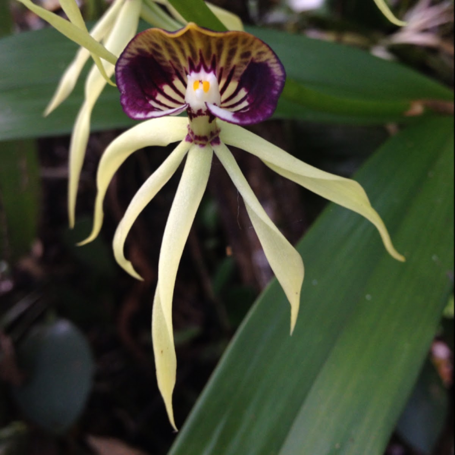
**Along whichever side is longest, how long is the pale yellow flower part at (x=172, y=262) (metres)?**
0.04 m.

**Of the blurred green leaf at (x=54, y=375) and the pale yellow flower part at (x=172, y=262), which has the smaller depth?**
The pale yellow flower part.

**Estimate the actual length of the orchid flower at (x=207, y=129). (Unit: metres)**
0.06 m.

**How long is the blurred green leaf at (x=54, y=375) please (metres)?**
0.03 m.

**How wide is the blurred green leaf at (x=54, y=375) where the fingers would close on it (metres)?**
0.02 m.

